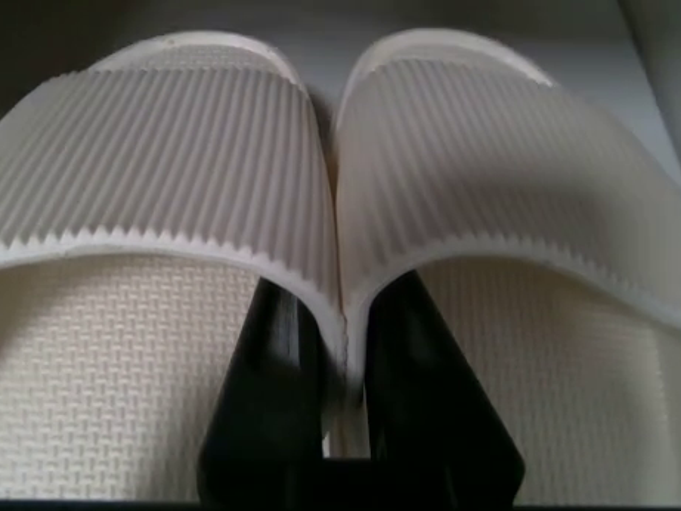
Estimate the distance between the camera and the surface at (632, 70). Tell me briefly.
Depth: 10 inches.
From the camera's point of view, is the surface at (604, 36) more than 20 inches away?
no
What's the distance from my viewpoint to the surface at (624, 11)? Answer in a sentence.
It's 11 inches away.
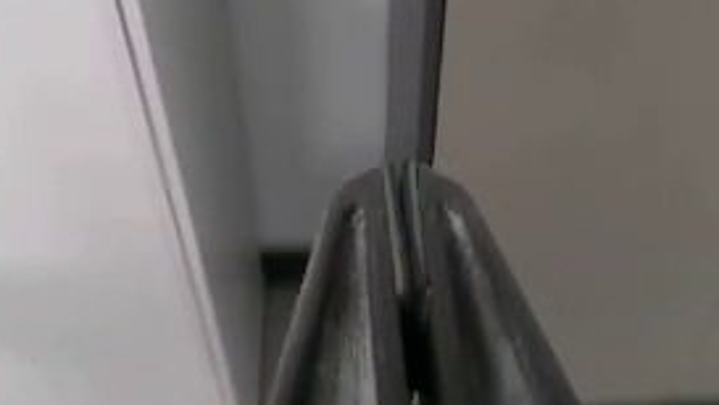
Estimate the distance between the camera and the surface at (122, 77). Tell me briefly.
Depth: 26 inches.
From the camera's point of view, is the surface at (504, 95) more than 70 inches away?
no
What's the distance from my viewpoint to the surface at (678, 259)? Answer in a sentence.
It's 38 inches away.
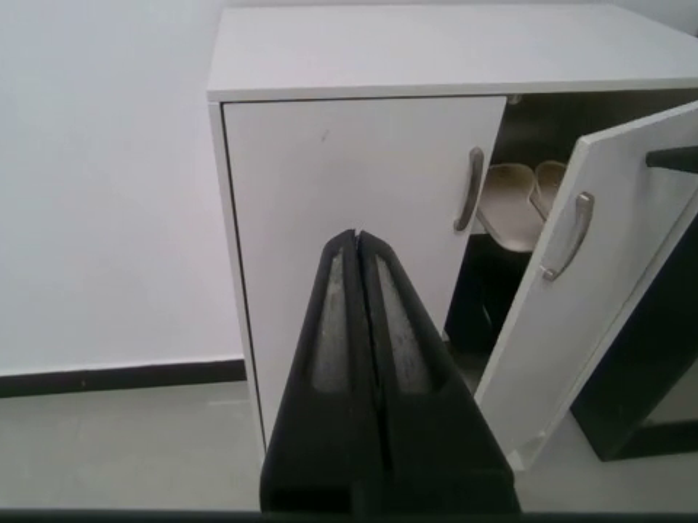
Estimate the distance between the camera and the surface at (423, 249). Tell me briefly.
Depth: 23 inches.
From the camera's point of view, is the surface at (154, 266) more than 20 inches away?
yes
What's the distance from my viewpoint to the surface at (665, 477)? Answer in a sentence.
It's 44 inches away.
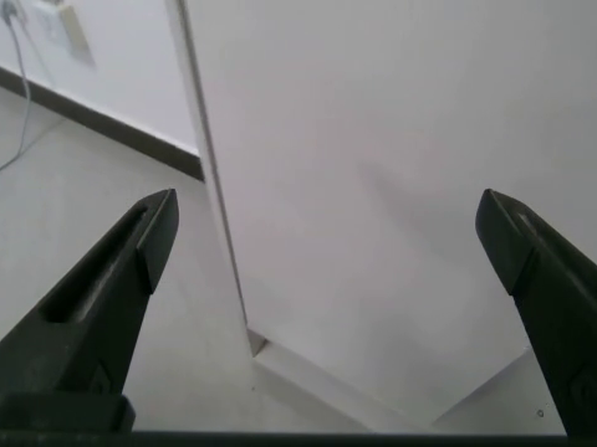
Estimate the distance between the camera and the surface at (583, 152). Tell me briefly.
Depth: 8 inches.
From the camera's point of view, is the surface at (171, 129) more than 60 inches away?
no
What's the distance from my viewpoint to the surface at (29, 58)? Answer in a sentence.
It's 40 inches away.
